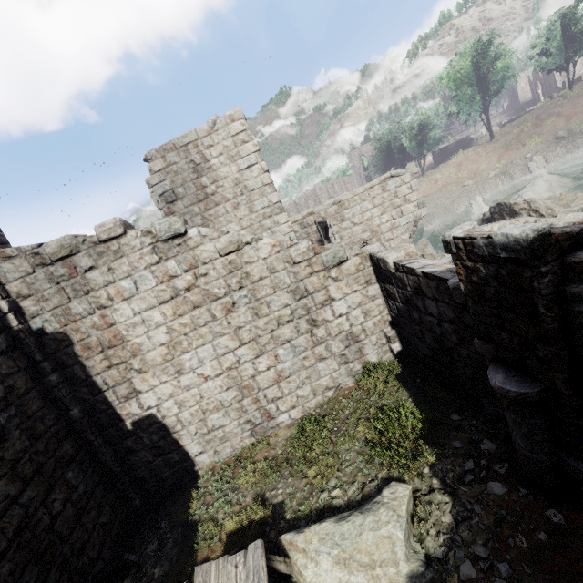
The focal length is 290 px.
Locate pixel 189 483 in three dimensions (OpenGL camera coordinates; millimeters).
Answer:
(-2903, -5432, -8258)

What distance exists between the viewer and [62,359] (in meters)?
7.21

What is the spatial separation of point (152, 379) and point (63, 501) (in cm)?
285

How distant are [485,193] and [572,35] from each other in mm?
23988

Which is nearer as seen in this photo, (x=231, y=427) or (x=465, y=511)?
(x=465, y=511)

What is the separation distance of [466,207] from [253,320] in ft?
103

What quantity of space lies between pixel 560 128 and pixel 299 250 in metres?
44.5

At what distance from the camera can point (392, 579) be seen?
405cm

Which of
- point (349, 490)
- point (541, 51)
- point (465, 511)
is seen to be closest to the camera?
point (465, 511)

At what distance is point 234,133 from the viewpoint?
11.2 metres

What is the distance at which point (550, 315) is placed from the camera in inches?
125

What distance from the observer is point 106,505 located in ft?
23.5

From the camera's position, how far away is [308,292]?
8.02m

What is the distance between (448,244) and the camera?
4145 millimetres

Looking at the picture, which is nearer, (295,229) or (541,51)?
(295,229)

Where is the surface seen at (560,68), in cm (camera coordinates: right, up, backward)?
(3509, 2903, -3800)

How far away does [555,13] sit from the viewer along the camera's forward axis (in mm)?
36188

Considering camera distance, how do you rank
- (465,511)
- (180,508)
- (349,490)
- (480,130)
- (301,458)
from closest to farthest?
(465,511), (349,490), (301,458), (180,508), (480,130)

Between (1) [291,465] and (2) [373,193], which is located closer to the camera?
(1) [291,465]

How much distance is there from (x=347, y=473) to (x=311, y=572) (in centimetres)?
188

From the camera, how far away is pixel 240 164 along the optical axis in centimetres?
1145

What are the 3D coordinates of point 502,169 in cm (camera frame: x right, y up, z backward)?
(2546, 1468, -3519)

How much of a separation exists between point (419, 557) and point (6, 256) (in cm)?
990
